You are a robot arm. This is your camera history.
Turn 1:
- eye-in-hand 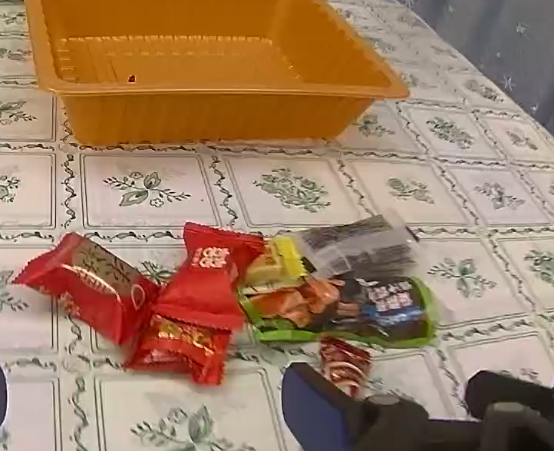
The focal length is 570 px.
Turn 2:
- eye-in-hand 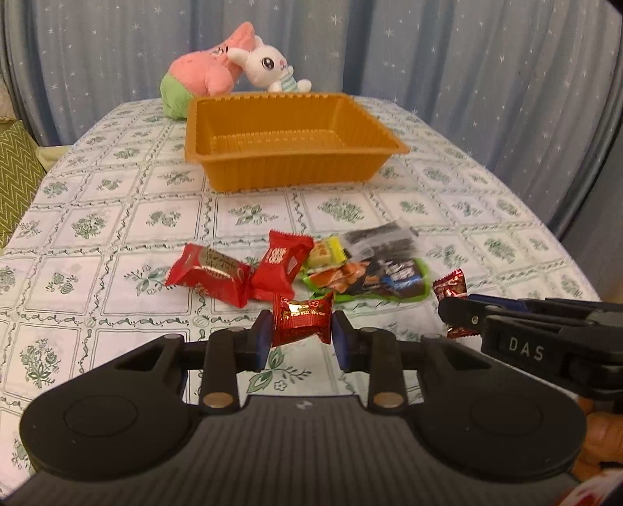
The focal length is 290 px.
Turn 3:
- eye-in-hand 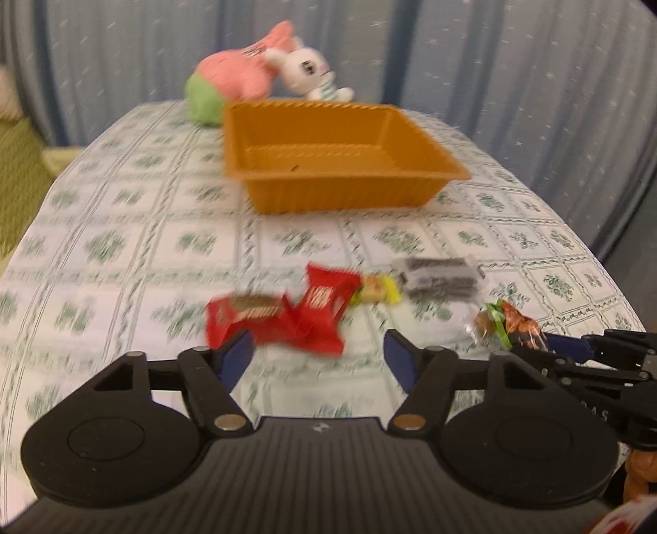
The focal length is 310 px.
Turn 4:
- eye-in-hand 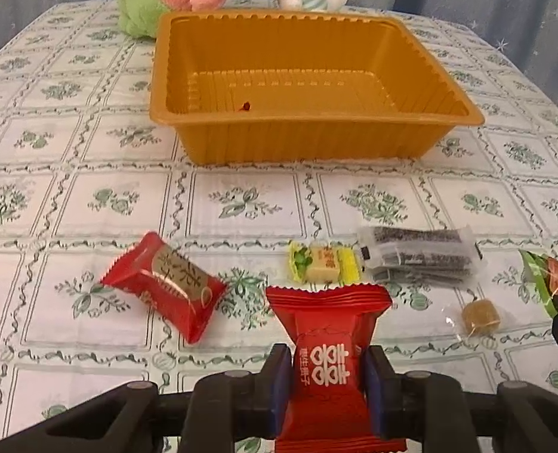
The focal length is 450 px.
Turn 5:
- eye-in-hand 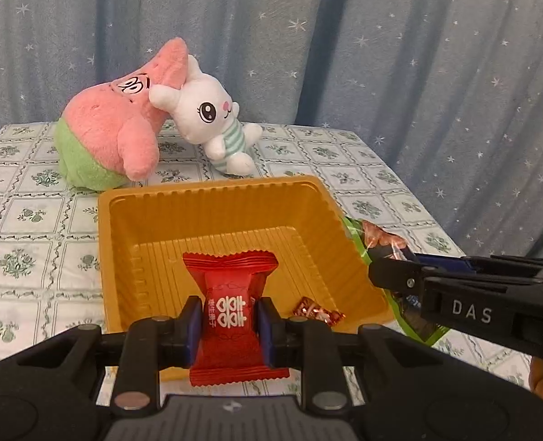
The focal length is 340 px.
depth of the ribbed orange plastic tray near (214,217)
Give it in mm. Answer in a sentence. As far as I can tell, the ribbed orange plastic tray near (214,217) is 400 millimeters from the camera.
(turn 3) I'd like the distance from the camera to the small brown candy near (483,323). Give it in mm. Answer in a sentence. The z-distance from the camera to the small brown candy near (483,323) is 231 millimeters.
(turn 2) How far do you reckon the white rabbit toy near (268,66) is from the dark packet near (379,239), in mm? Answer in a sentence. The estimated distance from the dark packet near (379,239) to the white rabbit toy near (268,66) is 436 millimeters.
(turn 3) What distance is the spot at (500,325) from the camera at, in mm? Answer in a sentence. Measured from the camera, the spot at (500,325) is 205 millimeters away.
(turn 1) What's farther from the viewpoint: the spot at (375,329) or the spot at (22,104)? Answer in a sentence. Checking the spot at (375,329) against the spot at (22,104), the farther from the camera turns out to be the spot at (22,104).
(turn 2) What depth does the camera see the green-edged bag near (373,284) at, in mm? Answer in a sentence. The range from the camera to the green-edged bag near (373,284) is 238 millimeters.
